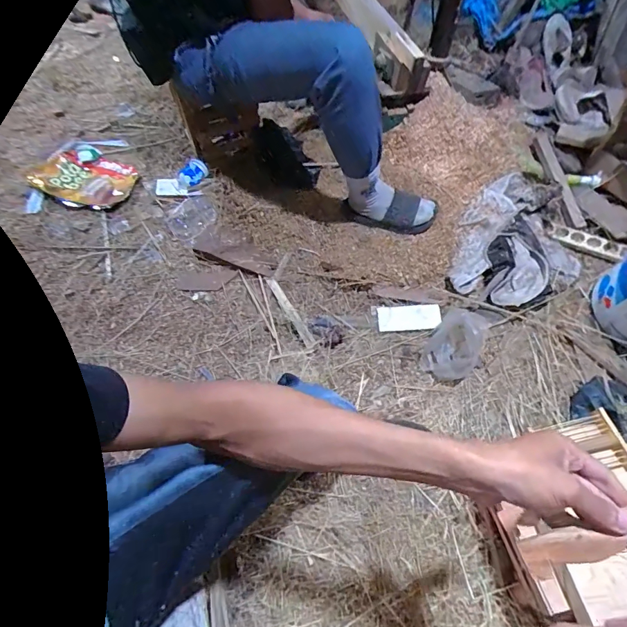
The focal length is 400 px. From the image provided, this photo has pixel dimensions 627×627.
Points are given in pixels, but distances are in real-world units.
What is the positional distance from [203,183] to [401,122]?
65.7 centimetres

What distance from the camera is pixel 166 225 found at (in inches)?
43.07

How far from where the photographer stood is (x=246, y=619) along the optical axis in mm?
684

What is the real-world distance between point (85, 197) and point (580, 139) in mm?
1566

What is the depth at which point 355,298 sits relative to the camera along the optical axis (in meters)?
1.050

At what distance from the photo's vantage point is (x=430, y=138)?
48.39 inches

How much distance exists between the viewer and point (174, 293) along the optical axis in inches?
39.82

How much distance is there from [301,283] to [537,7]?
150.2 cm

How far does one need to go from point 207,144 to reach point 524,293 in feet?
3.326

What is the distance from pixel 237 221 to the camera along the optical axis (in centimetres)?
112.2

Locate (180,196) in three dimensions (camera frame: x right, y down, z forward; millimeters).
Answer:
(-379, -332, 1129)

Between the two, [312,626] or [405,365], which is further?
[405,365]

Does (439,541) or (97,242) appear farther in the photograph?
(97,242)

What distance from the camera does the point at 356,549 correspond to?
729mm

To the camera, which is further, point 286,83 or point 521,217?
point 521,217

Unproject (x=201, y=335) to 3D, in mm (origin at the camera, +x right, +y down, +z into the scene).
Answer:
(-274, 53, 968)

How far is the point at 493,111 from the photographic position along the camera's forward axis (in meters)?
1.372

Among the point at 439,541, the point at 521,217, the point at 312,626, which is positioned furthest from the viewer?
the point at 521,217

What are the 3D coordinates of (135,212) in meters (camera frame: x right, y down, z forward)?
(-0.493, -0.282, 1.103)

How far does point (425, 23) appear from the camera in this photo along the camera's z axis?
1696 millimetres

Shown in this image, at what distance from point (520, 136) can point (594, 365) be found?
0.770 m

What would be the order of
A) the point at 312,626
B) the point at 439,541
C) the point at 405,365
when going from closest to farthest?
the point at 312,626 < the point at 439,541 < the point at 405,365

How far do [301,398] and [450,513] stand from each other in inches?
23.68
